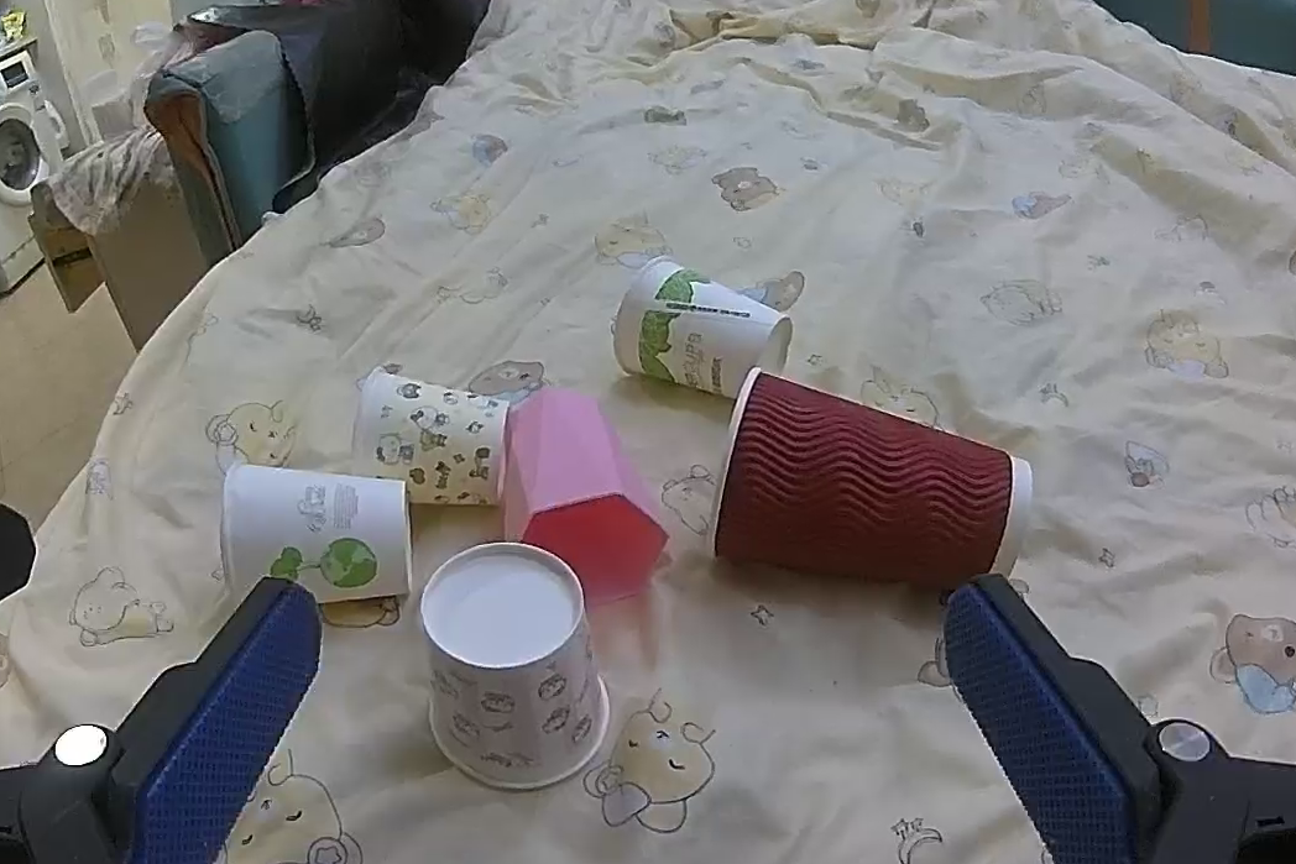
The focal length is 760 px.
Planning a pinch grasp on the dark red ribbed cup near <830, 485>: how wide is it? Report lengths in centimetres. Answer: 6.8 cm
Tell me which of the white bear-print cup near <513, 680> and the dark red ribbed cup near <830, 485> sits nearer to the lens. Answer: The white bear-print cup
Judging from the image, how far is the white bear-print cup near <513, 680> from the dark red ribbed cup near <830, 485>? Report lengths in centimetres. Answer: 14.2 cm
